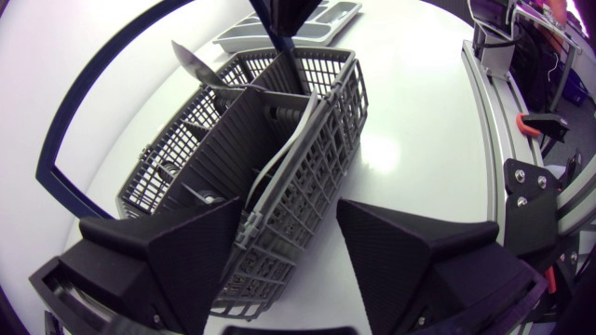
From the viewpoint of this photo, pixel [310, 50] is 186 mm away.
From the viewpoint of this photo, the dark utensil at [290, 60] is 196 mm away.
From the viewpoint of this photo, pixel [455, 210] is 161 mm away.
